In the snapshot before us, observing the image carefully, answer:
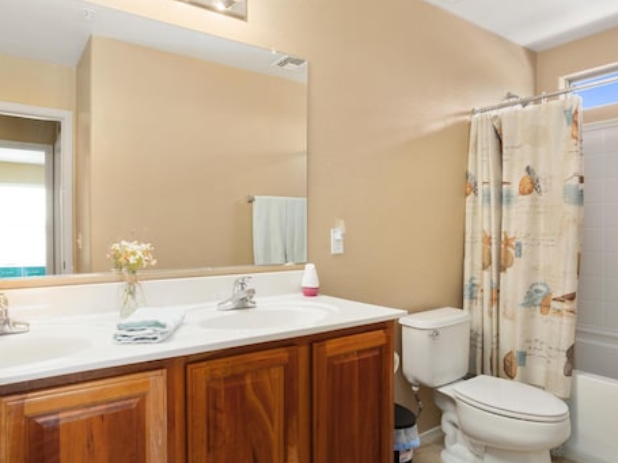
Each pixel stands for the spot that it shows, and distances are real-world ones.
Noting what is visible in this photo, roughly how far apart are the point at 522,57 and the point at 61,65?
2.91 meters

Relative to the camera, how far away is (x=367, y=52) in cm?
224

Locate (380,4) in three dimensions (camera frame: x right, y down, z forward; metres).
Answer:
(0.37, -1.17, 2.29)

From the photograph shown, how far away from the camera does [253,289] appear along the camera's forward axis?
1.68m

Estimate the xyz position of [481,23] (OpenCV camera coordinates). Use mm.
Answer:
(1060, -1275, 2747)

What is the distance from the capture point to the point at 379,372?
1.52 metres

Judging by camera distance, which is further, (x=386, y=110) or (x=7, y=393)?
(x=386, y=110)

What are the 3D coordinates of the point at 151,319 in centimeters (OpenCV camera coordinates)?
(-45, 25, 122)

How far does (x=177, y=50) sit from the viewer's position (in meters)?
1.69

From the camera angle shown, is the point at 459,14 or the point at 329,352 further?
the point at 459,14

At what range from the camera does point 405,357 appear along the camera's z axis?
2204 millimetres

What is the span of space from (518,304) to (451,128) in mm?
1080

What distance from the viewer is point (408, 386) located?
7.75 ft

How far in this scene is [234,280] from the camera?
1.77 meters

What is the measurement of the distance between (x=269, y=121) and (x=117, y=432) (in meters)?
1.34

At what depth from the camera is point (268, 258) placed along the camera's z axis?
6.20ft

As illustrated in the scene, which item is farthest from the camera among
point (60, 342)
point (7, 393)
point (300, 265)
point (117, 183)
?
point (300, 265)

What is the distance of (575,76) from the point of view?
121 inches

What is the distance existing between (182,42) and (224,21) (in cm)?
21

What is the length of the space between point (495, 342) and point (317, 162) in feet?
4.81

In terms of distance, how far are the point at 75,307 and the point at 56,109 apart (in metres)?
0.67

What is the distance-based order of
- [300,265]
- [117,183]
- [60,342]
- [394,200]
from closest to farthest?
[60,342] < [117,183] < [300,265] < [394,200]

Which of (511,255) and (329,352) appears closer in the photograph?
(329,352)
